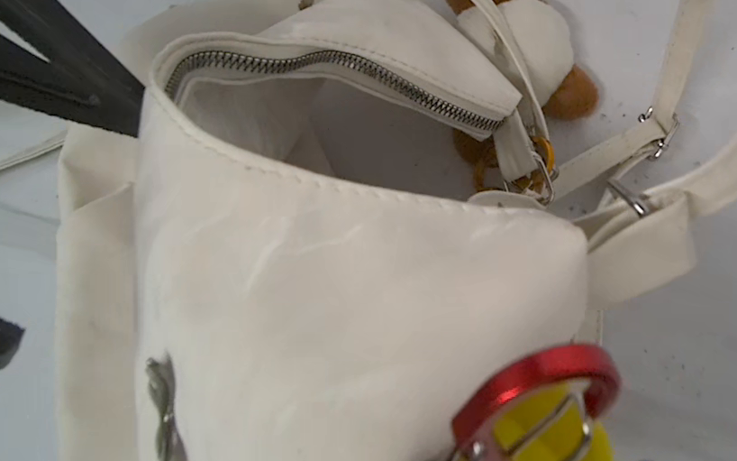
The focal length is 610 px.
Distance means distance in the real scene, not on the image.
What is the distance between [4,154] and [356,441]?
1.271ft

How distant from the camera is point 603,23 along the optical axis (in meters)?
0.302

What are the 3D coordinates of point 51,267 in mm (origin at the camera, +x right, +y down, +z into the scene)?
(-160, 15, 383)

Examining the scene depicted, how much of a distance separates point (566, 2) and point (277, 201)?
0.835 ft

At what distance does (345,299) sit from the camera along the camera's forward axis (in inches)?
4.38

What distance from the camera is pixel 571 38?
1.007 ft

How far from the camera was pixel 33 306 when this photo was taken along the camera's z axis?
379mm

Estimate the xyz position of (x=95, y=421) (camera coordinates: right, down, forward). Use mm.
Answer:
(-94, 63, 268)

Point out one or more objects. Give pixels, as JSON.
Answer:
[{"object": "red carabiner", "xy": [534, 364]}]

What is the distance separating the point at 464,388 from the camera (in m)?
0.097

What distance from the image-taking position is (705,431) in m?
0.234

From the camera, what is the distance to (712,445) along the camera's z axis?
9.12 inches

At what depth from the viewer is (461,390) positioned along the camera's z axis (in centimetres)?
9.7
